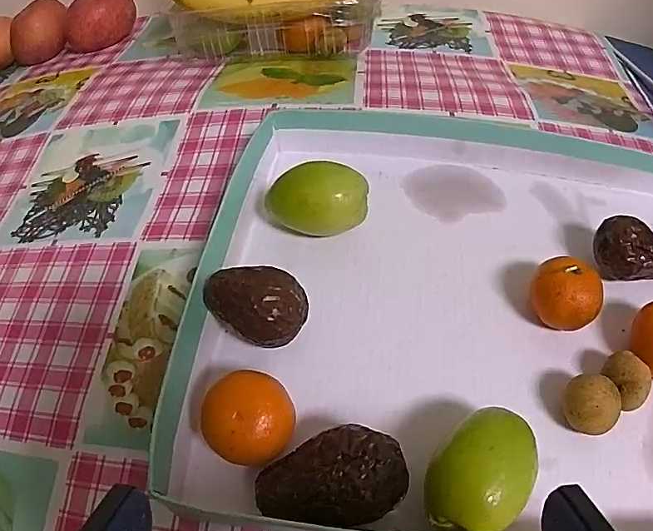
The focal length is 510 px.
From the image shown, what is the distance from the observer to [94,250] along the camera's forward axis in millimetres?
276

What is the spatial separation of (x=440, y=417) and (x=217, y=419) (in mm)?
90

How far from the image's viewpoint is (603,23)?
1.565 ft

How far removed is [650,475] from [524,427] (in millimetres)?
78

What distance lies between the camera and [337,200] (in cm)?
24.4

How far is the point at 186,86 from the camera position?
0.38 m

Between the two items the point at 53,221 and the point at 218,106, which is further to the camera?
the point at 218,106

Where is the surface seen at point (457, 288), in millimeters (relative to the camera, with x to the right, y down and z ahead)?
(63, 10, 242)

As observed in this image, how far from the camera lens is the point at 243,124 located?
33.9 cm

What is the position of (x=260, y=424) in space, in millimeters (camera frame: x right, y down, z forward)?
(-24, 57, 176)

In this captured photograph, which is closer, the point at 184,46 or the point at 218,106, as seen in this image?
the point at 218,106

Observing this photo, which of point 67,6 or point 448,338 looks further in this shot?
point 67,6

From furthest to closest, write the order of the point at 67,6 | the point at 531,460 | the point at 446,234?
the point at 67,6 > the point at 446,234 > the point at 531,460

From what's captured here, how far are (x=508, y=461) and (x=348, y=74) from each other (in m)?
0.32

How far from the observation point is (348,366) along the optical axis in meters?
0.22

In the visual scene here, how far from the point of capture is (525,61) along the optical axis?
0.42m

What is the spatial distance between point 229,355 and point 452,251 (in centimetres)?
12.3

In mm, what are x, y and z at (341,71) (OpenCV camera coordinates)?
(11, -156, 387)

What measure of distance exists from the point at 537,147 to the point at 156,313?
238 mm

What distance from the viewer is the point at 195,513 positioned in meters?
0.16

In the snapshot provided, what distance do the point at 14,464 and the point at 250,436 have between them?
0.403ft

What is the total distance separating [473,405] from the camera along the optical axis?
202 millimetres

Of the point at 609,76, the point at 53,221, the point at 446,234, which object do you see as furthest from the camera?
the point at 609,76
